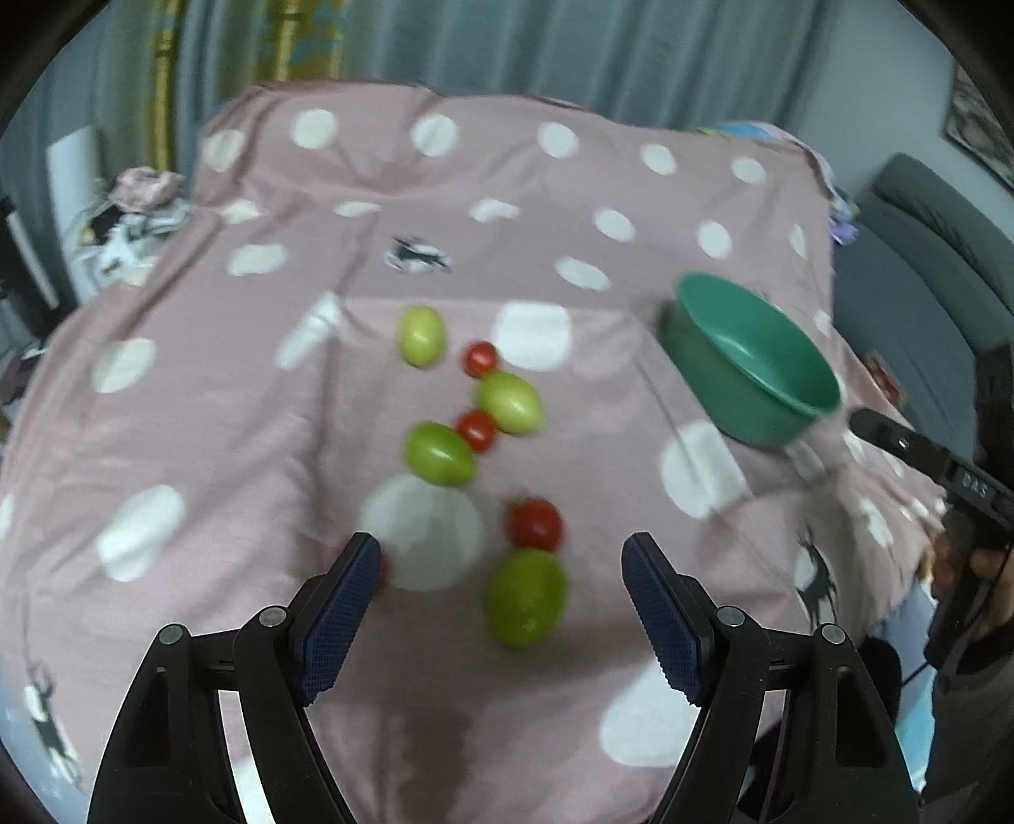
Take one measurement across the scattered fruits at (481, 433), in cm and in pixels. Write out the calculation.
Physical size ~ 2.7 cm
Edge pixels: (464, 412), (492, 446)
Size in the image = sqrt((492 - 464)**2 + (446 - 412)**2) = 44 px
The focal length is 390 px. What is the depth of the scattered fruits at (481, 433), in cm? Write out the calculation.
Distance = focal length * physical size / size in the image = 390 * 2.7 / 44 = 23.9 cm
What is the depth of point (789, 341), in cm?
35.8
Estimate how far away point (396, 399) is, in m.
0.262
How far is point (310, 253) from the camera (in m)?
0.359
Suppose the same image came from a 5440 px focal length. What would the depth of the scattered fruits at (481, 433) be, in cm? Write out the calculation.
Distance = focal length * physical size / size in the image = 5440 * 2.7 / 44 = 333.8 cm
